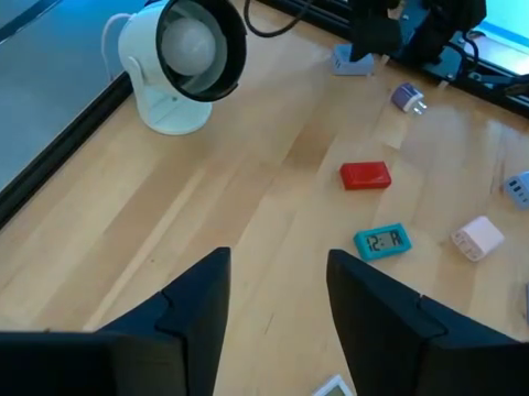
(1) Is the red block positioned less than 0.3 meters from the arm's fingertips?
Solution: No.
